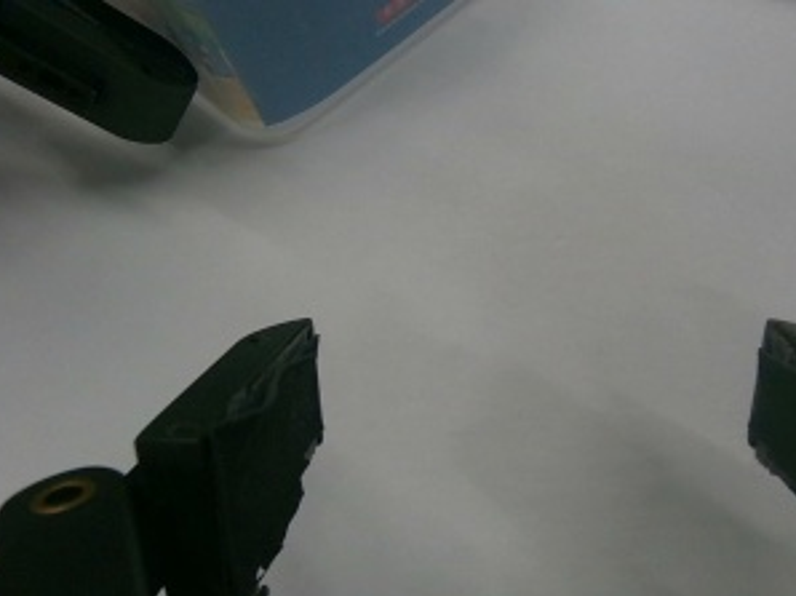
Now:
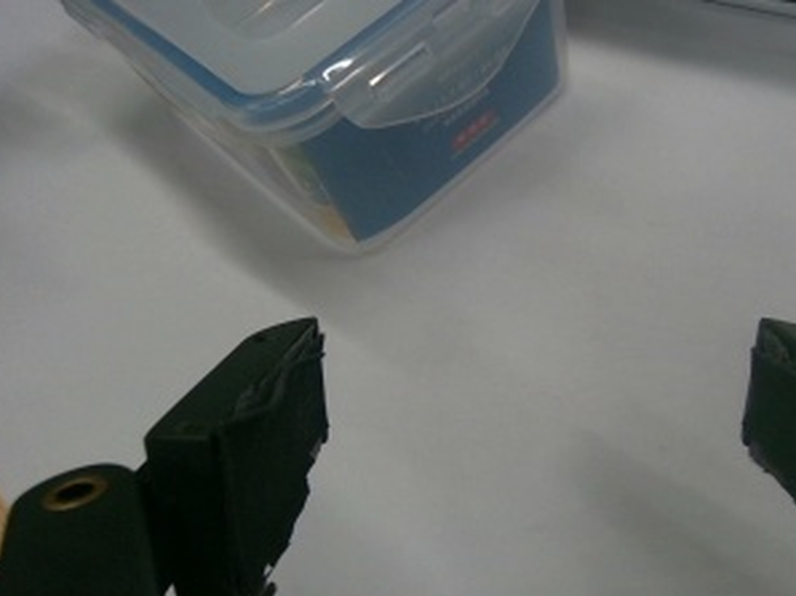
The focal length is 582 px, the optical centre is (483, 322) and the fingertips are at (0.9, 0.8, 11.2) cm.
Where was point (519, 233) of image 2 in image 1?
[450, 127]
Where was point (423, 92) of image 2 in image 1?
out of view
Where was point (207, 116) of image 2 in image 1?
out of view
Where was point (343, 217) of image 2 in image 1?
[249, 95]
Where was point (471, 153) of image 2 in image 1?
[399, 32]
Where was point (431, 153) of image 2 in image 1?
[352, 23]
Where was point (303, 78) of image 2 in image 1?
out of view
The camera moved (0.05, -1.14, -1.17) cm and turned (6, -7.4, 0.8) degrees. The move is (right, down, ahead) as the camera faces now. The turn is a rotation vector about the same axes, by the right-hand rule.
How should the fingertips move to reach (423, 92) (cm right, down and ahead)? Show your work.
In image 1: out of view, so can't triangulate
Depth ≈ 16.1 cm
Right of the camera = (x − centre x) × depth ÷ focal length = (423 − 483) × 16.1 ÷ 582 = -1.7 cm
Down from the camera = (y − centre y) × depth ÷ focal length = (92 − 322) × 16.1 ÷ 582 = -6.4 cm
From the fingertips = (right, down, depth) − fingertips = (-1.7, -6.4, 16.1) − (0.9, 0.8, 11.2) = (-2.6, -7.2, 4.9) cm
Between the fingers? no
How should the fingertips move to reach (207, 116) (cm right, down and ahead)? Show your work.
In image 1: out of view, so can't triangulate
Depth ≈ 15.6 cm
Right of the camera = (x − centre x) × depth ÷ focal length = (207 − 483) × 15.6 ÷ 582 = -7.4 cm
Down from the camera = (y − centre y) × depth ÷ focal length = (116 − 322) × 15.6 ÷ 582 = -5.5 cm
From the fingertips = (right, down, depth) − fingertips = (-7.4, -5.5, 15.6) − (0.9, 0.8, 11.2) = (-8.3, -6.3, 4.4) cm
Between the fingers? no
